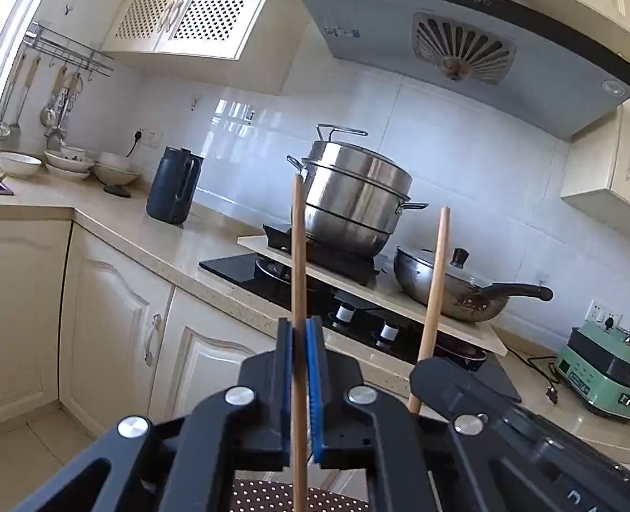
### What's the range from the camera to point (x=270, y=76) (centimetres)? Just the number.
107.2

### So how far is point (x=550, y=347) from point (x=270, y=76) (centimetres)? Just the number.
138.8

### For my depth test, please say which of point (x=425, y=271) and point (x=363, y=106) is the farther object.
point (x=363, y=106)

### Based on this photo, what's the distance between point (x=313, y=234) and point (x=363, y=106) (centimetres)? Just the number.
58.7

